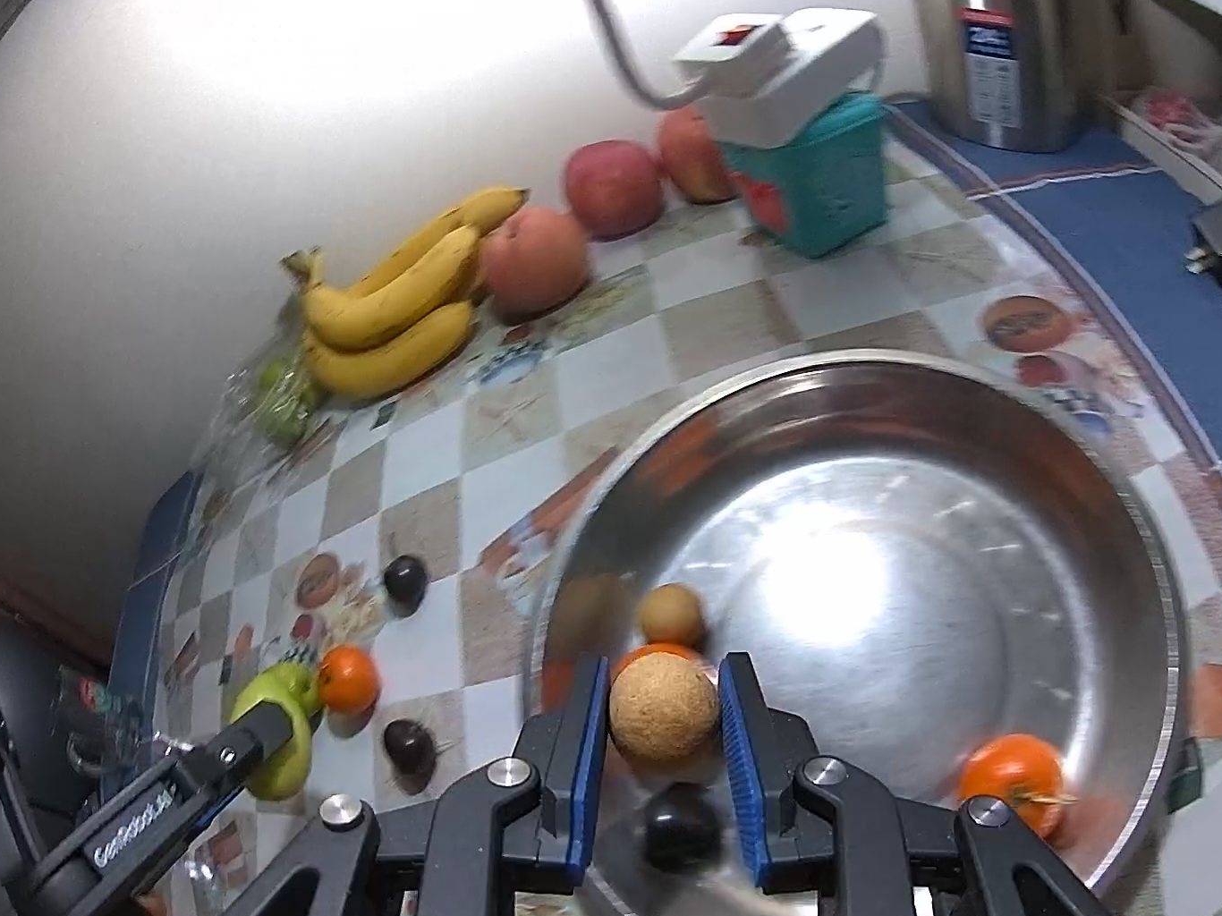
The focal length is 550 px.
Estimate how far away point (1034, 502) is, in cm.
17.4
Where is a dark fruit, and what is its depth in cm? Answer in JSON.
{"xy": [683, 823], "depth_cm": 16.1}
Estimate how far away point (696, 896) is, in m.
0.158
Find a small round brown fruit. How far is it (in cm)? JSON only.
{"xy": [667, 617], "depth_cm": 19.6}
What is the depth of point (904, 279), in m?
0.251
